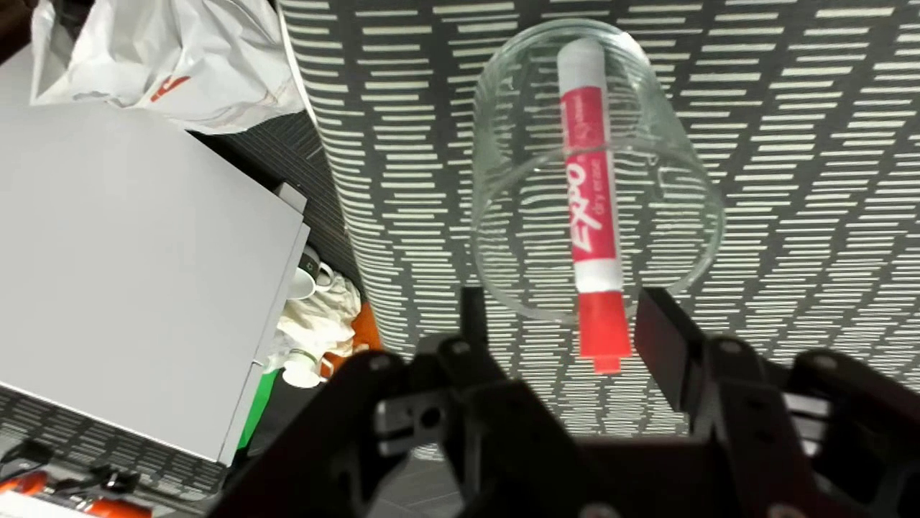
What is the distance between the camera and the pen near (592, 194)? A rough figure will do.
8 inches
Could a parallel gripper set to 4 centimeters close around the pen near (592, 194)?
yes
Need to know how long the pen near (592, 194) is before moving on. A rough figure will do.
5 inches
